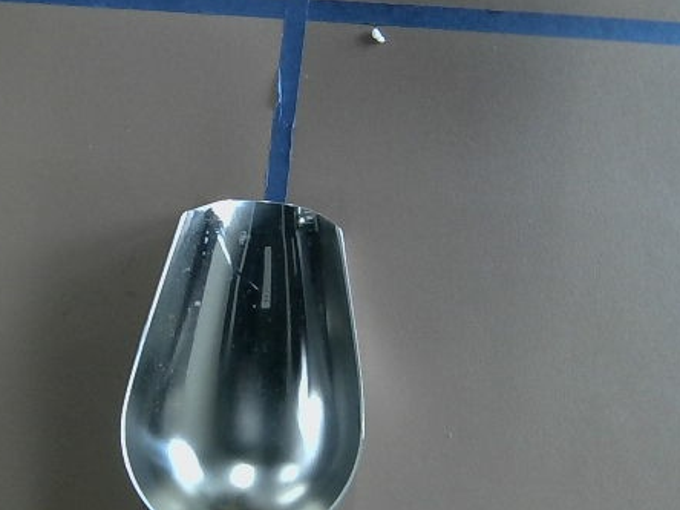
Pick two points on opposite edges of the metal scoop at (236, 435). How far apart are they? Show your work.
Real size: about 9.7 cm
Edges: (123, 435), (362, 435)
Size in pixels = 362 - 123 = 239 px
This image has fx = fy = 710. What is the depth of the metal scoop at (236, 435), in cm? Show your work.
Depth = focal length * real size / size in pixels = 710 * 9.7 / 239 = 28.8 cm
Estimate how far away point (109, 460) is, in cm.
32.8
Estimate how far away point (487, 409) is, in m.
0.311
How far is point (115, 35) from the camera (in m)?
0.331
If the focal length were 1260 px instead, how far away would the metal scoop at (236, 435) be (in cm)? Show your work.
Depth = focal length * real size / size in pixels = 1260 * 9.7 / 239 = 51.1 cm
